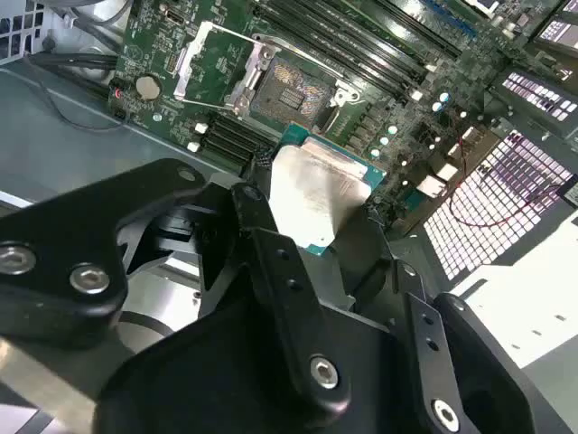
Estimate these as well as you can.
Q: Measure pixel 472,91 to the thin grey-metal cpu cover at 255,78, straight line. Use cm. Round it. Tell me briefly.
A: Around 19 cm, point to point.
Q: Find the distance between pixel 242,121 and the camera. Use cm. Round it. Tell me briefly.
A: It's about 32 cm away.
Q: Is the thin grey-metal cpu cover at 255,78 less than 60 cm away from where the picture was taken? Yes or no?
A: yes
Q: Distance of pixel 213,117 from camera < 50 cm? Yes or no?
A: yes
Q: I'm trying to tell which is farther from the camera, pixel 472,91 or pixel 312,249. Tell me briefly.
A: Pixel 472,91 is the more distant one.
Q: Along the viewing direction, how far away is pixel 456,56? Use cm. Round it. Tell me briefly.
A: 28 cm from the camera.
Q: depth from camera for pixel 487,162
Use cm. Round it. Tell me briefly.
A: 30 cm from the camera.
